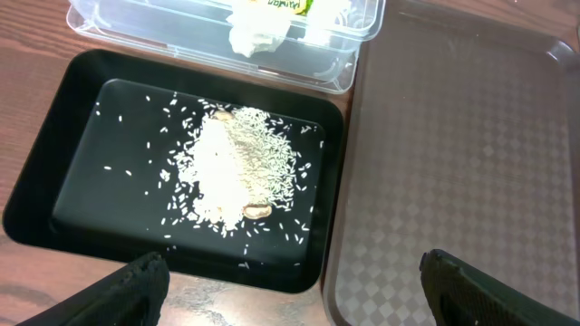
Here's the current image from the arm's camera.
distance, fingertips to the black tray at pixel (79, 211) ... 11.0 in.
